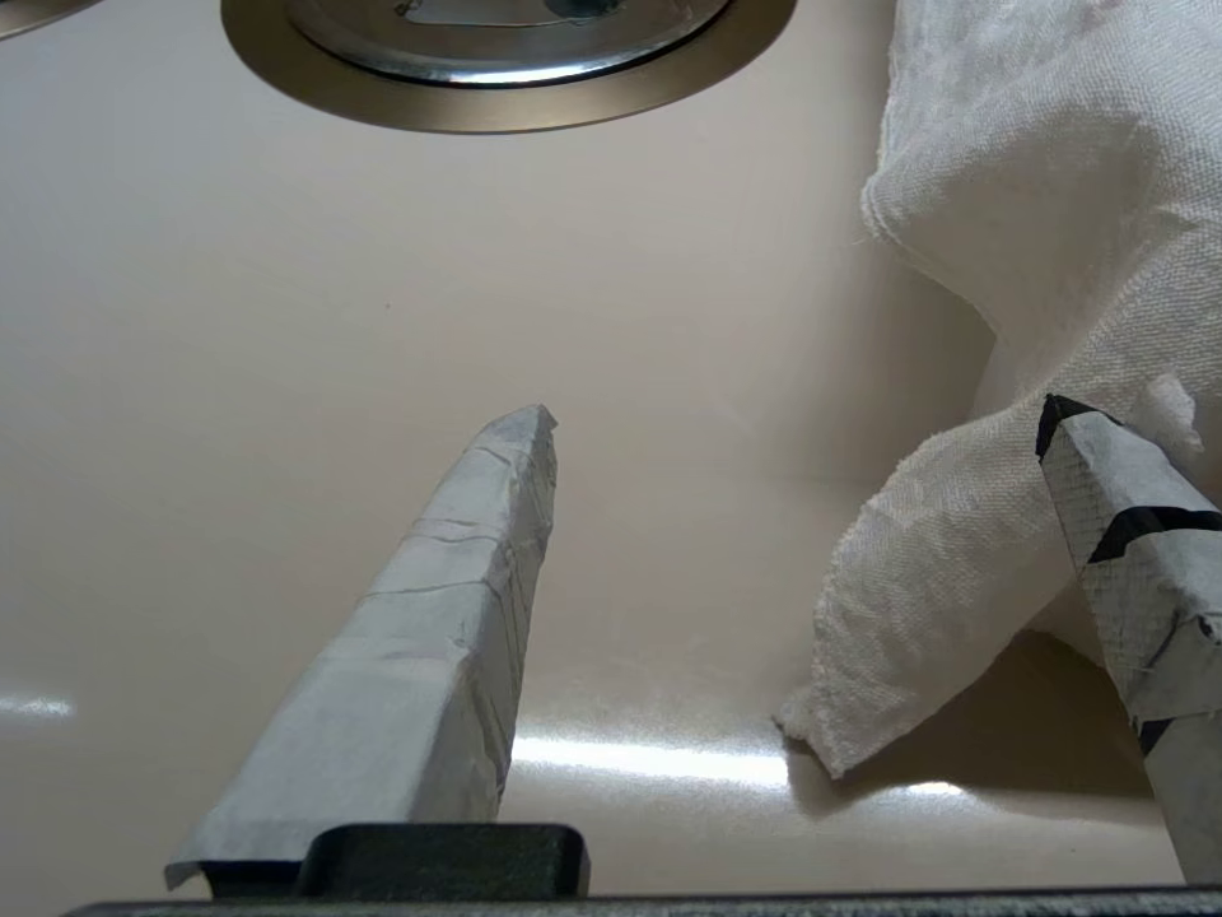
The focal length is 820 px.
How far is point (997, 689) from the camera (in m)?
0.199
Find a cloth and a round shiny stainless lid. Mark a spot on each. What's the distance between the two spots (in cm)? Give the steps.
Cloth: pixel (1213, 186), depth ≈ 11.0 cm
Round shiny stainless lid: pixel (466, 42), depth ≈ 34.6 cm
Gap in the image plane ≈ 22.9 cm
Depth gap = 34.6 − 11.0 = 23.6 cm
Total distance = √(gap in the image plane² + depth gap²) = √(22.9² + 23.6²) = 32.9 cm
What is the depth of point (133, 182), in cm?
29.5
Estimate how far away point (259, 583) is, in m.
0.210
